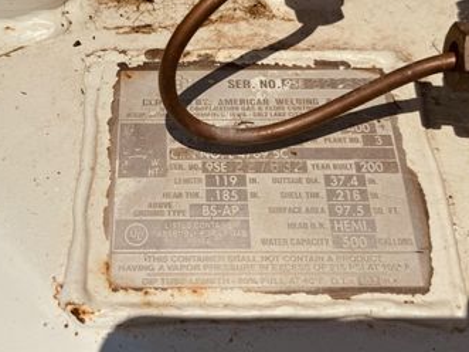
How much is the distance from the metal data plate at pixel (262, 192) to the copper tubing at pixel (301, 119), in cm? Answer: about 3.5 cm
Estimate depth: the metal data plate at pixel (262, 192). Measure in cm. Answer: about 43.9 cm
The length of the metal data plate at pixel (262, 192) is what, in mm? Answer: about 135 mm
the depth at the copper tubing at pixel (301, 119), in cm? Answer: about 43.3 cm
